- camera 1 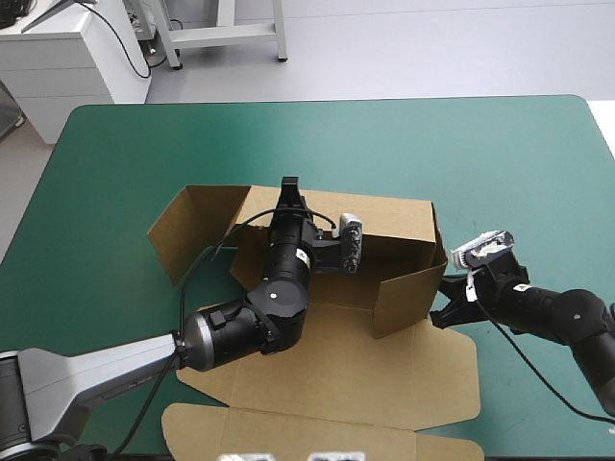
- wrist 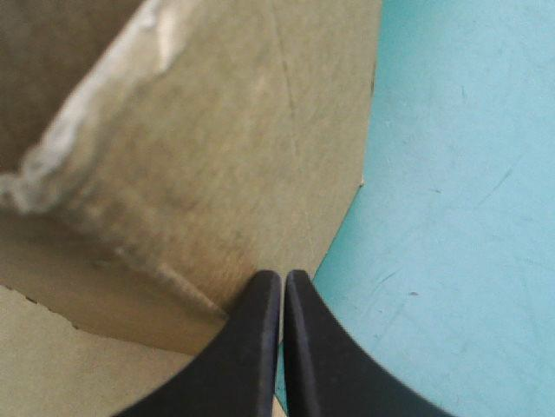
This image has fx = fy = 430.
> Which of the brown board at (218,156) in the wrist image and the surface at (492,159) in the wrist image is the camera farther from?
the surface at (492,159) in the wrist image
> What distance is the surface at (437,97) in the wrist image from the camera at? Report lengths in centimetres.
~24.6 cm
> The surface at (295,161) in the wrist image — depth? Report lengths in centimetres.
~11.9 cm
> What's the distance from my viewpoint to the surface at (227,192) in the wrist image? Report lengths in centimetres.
~9.0 cm
